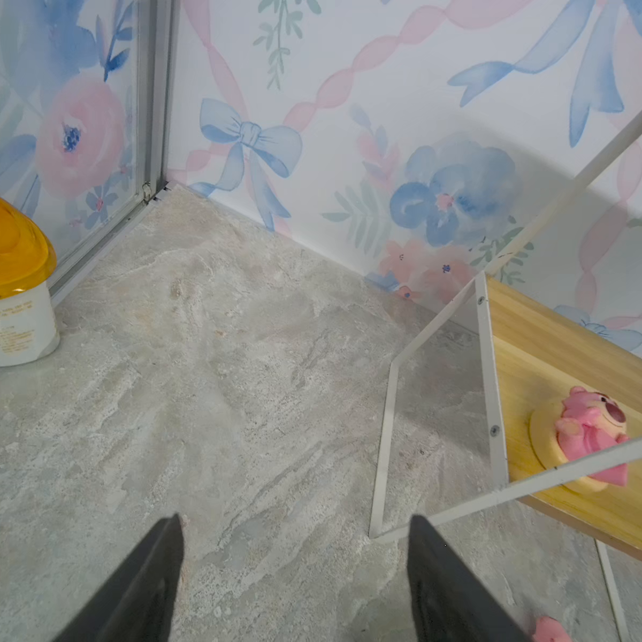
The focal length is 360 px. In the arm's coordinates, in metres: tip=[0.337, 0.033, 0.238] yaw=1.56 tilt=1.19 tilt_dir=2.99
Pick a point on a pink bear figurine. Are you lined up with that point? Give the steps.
Pink bear figurine: pixel (591, 424)
Spot straight below the gripper: (187, 606)
Offset right in the image ~ 0.204 m
Offset up in the image ~ 0.075 m
Image right, in the arm's axes = (cos(yaw), sin(yaw)) = (cos(1.56), sin(1.56)) = (0.011, 1.000)
Image up, in the arm's axes = (-sin(yaw), cos(yaw)) = (-1.000, 0.011)
Move = offset right * image right + offset up * image up = 0.204 * (0.011, 1.000) + 0.075 * (-1.000, 0.011) = (-0.073, 0.205) m
Goal = tip + move = (0.337, 0.033) + (-0.073, 0.205) = (0.264, 0.238) m
Distance to move = sqrt((-0.073)**2 + 0.205**2) = 0.218 m
Lined up (within 0.02 m)? 0.218 >= 0.02, so no
